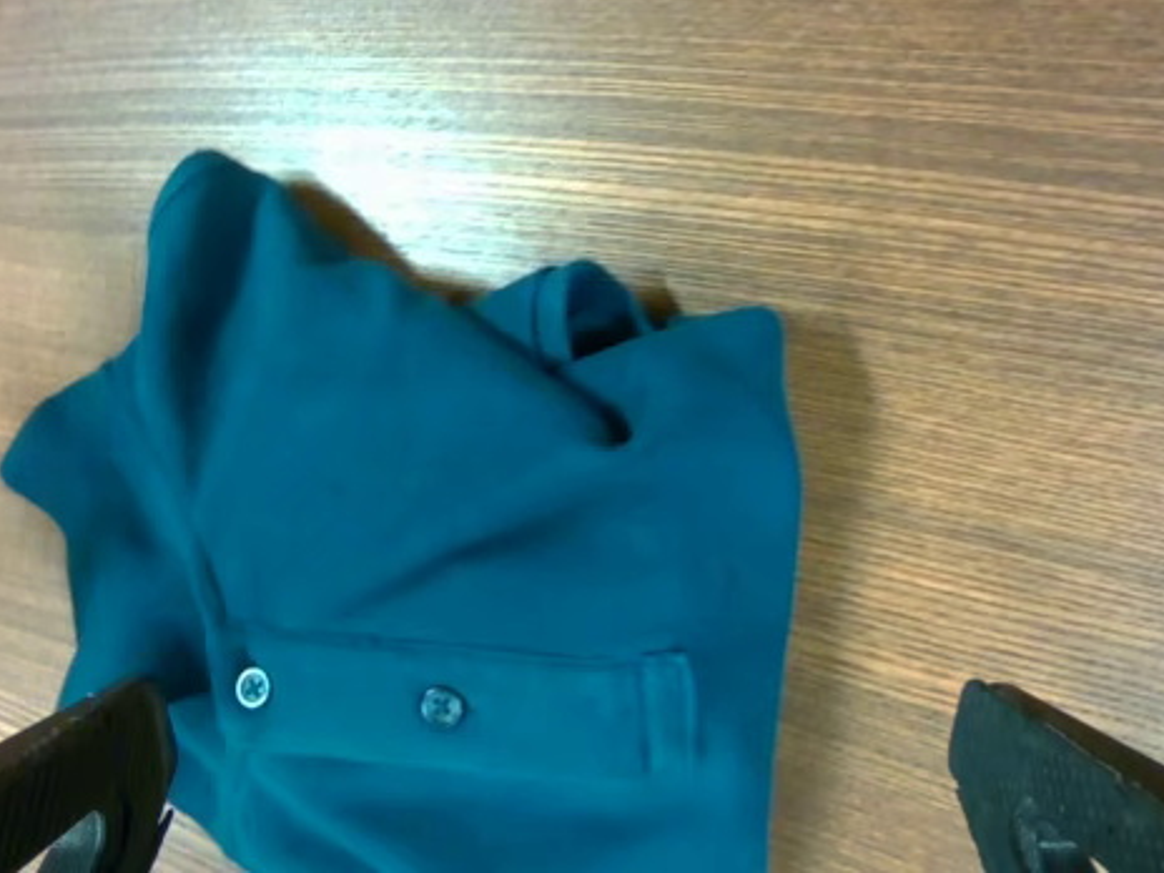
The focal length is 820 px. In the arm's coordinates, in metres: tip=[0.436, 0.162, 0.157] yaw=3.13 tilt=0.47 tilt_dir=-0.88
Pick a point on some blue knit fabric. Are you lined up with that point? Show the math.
Blue knit fabric: pixel (395, 492)
Where the gripper would land: (724, 527)
Offset right in the picture ~ -0.087 m
Offset up in the picture ~ 0.005 m
Picture right, in the arm's axes = (cos(yaw), sin(yaw)) = (cos(3.13), sin(3.13)) = (-1.000, 0.012)
Picture up, in the arm's axes = (-sin(yaw), cos(yaw)) = (-0.012, -1.000)
Move = offset right * picture right + offset up * picture up = -0.087 * (-1.000, 0.012) + 0.005 * (-0.012, -1.000) = (0.087, -0.006) m
New position = tip + move = (0.436, 0.162) + (0.087, -0.006) = (0.523, 0.156) m
Length of the move = sqrt(0.087**2 + (-0.006)**2) = 0.087 m
Lined up (within 0.02 m)? 0.087 >= 0.02, so no
